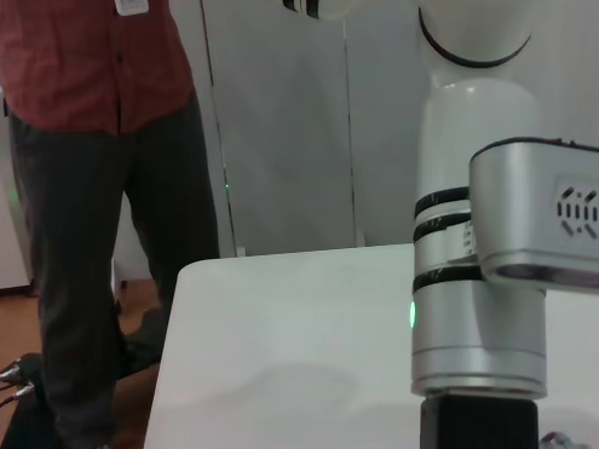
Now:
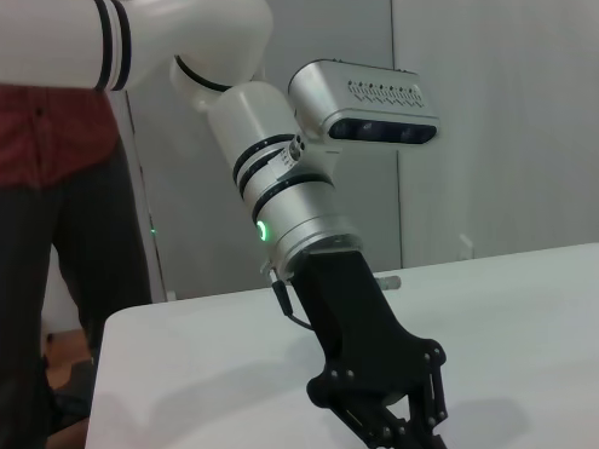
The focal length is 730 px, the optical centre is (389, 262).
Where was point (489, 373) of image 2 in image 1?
[570, 354]
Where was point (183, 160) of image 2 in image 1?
[258, 116]
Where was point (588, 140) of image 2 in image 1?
out of view
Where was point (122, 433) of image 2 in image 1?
[190, 387]
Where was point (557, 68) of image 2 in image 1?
out of view
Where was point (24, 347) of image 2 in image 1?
[99, 292]
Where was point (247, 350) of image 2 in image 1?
[317, 311]
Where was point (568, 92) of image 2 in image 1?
out of view
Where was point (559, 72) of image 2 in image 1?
out of view
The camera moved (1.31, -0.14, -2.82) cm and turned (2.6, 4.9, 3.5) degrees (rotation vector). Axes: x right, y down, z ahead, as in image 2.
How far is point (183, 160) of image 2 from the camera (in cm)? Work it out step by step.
Match in image 1: (258, 116)
Lens distortion: small
Corrected for the turn = (258, 116) rotated by (-2.6, -4.9, -3.5) degrees = (186, 158)
Parallax in x = 186 - 183 = 3 px, too small to triangulate
Depth by eye ≈ 181.5 cm
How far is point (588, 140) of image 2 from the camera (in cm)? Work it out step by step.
Match in image 1: out of view, so can't triangulate
Depth by eye ≈ 118.5 cm
